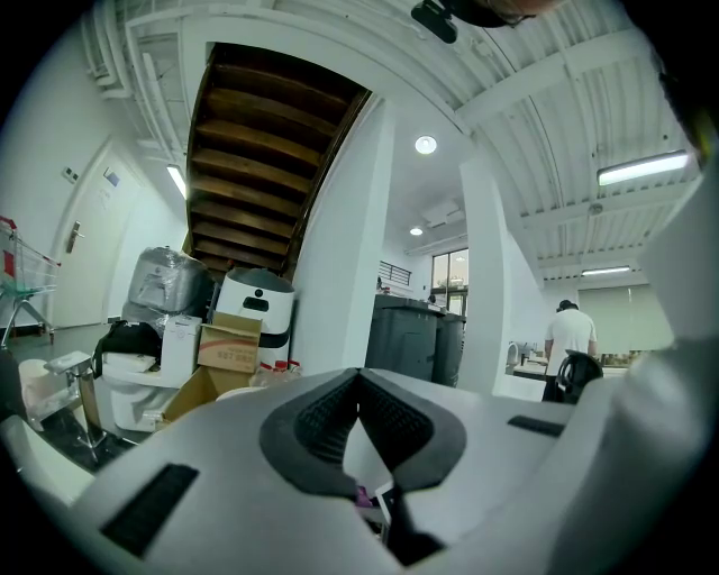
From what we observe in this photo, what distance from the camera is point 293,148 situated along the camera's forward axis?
1159mm

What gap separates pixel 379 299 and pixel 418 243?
6905 millimetres

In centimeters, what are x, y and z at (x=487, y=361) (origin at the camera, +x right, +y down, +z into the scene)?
(76.1, 44.9, 82.5)

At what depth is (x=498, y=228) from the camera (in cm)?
91.3

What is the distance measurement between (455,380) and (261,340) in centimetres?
159.1

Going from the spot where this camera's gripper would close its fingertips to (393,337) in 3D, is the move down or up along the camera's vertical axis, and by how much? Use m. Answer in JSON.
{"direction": "down", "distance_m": 0.212}

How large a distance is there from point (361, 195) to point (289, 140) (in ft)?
3.590

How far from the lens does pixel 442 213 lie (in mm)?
5429

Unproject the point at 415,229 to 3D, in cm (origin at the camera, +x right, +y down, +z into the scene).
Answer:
(227.9, -230.7, 657.8)

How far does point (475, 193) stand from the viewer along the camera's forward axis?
1.091m

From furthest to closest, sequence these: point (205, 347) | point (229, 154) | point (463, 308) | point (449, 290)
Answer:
point (449, 290) → point (463, 308) → point (229, 154) → point (205, 347)

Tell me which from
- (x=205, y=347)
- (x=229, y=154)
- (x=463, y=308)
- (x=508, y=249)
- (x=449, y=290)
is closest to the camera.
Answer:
(x=205, y=347)

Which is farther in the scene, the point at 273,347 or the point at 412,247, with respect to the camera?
the point at 412,247

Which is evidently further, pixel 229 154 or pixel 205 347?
pixel 229 154

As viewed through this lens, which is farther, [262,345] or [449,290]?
[449,290]

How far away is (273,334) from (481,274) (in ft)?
4.711

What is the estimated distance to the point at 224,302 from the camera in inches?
36.55

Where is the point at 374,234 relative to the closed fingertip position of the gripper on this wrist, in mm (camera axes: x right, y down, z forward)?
(53, -259, 546)

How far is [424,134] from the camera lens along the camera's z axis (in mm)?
2968

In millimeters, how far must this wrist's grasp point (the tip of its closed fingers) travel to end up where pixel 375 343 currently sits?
762

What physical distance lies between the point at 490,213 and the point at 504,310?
2.213 ft

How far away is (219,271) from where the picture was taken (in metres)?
1.796

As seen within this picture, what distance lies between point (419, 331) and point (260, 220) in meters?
1.854

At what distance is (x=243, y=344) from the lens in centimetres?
76.9

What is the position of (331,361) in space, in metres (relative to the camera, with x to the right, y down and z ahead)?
(-0.104, 0.286, 0.610)

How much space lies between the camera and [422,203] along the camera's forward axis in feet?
17.417

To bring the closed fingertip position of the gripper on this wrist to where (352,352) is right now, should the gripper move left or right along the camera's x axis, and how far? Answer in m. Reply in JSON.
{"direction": "left", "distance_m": 0.033}
